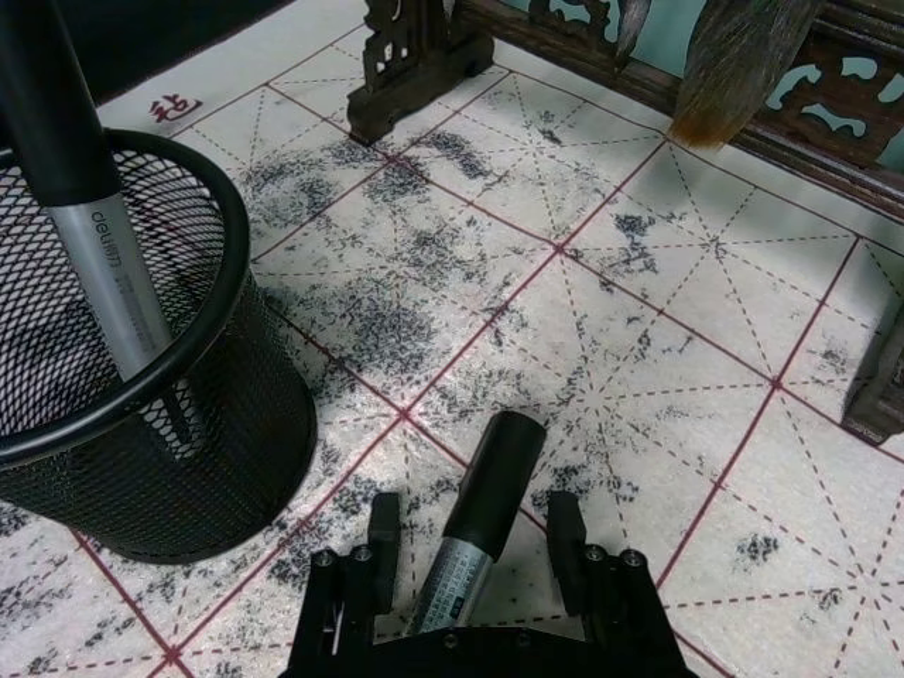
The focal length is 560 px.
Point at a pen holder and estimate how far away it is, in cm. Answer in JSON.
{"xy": [171, 465], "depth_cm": 12.6}
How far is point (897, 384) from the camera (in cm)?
18.3
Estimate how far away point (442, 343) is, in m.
0.21
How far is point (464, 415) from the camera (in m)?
0.20
